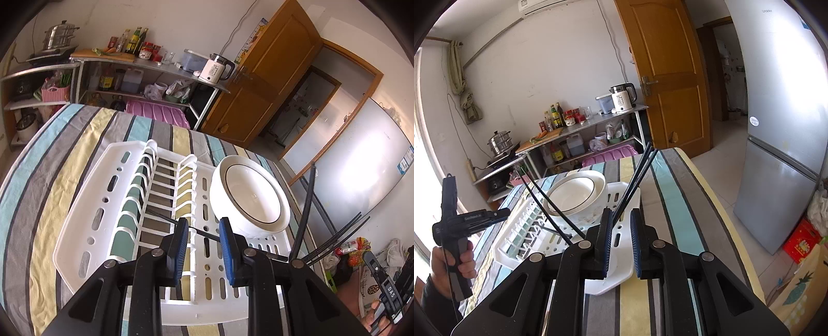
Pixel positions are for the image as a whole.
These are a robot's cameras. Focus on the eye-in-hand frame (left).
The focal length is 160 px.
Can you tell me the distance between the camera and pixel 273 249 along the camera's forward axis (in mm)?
279

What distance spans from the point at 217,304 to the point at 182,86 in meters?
1.478

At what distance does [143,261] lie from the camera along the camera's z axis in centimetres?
6.8

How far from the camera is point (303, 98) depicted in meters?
2.828

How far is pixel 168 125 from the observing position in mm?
400

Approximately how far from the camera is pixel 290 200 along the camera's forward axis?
0.465m

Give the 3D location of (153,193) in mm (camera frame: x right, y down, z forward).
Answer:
(-81, 20, 243)

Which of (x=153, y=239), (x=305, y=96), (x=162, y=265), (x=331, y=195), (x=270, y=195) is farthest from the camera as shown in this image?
(x=305, y=96)

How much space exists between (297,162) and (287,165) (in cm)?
24.3

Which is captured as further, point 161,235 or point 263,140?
point 263,140

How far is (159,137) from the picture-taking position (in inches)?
13.79

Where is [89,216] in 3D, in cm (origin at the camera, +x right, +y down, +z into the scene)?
(-15.1, 4.5, 16.2)

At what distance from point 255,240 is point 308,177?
2.802 feet

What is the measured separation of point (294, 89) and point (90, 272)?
356.0 cm

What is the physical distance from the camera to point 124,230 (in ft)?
0.556

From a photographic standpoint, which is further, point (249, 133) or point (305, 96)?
point (305, 96)
